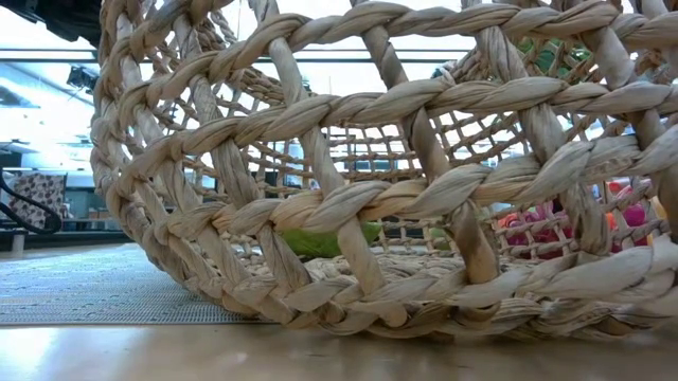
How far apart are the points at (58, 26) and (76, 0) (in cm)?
4.7
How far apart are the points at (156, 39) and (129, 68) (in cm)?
10.8
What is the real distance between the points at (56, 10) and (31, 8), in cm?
4.0
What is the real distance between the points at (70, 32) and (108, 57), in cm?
4.4
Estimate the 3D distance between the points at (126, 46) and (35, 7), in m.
0.072
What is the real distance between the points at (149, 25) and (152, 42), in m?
0.021
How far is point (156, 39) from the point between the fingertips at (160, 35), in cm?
0.8
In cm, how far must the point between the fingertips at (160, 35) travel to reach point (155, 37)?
0.9
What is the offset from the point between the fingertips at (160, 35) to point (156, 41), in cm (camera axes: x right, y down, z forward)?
-0.7, 0.4, 0.5
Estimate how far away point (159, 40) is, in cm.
34.4
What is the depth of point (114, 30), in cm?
32.0
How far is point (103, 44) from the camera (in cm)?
34.9
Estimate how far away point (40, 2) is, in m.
0.311
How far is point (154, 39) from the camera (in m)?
0.344
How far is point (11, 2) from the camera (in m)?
0.320
